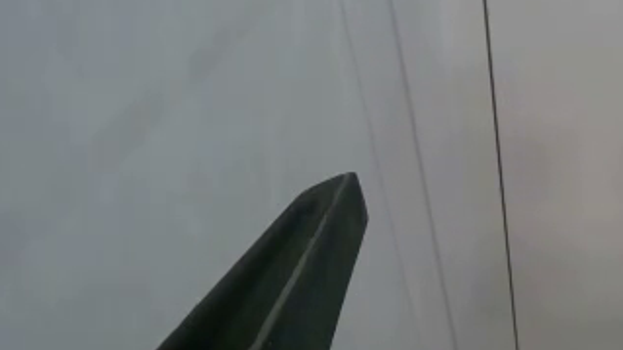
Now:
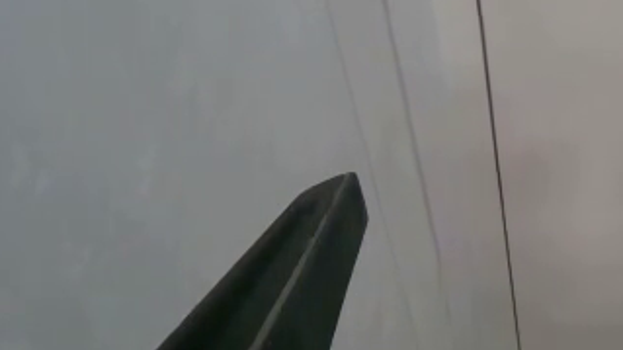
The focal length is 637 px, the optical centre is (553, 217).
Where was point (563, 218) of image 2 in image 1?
[563, 303]
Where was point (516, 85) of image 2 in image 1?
[524, 200]
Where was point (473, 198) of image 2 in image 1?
[484, 288]
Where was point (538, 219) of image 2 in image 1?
[540, 304]
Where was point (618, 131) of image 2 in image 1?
[612, 237]
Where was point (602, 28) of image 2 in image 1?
[600, 158]
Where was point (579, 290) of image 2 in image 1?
out of view
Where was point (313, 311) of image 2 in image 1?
on the gripper
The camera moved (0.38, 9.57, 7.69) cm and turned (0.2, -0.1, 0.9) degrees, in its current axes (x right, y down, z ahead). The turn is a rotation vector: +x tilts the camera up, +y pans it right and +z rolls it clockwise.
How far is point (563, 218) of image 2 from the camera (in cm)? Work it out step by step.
In image 1: (563, 303)
Lens distortion: small
Corrected for the turn = (563, 303) rotated by (-0.2, 0.1, -0.9) degrees = (565, 305)
Shift in y = 305 - 218 = 87 px
Pixels from centre = 305 - 217 = 88 px
Depth = (focal length * move down - pixels from centre * move ahead) / shift = (637 * 9.57 - 88 * 7.69) / 87 = (6096.09 - 676.72) / 87 = 5419.37 / 87 = 62.3 cm
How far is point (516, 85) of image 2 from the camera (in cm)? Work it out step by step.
In image 1: (524, 200)
Lens distortion: small
Corrected for the turn = (524, 200) rotated by (-0.2, 0.1, -0.9) degrees = (525, 203)
Shift in y = 203 - 85 = 118 px
Pixels from centre = 203 - 217 = -14 px
Depth = (focal length * move down - pixels from centre * move ahead) / shift = (637 * 9.57 - (-14) * 7.69) / 118 = (6096.09 - (-107.66)) / 118 = 6203.75 / 118 = 52.6 cm
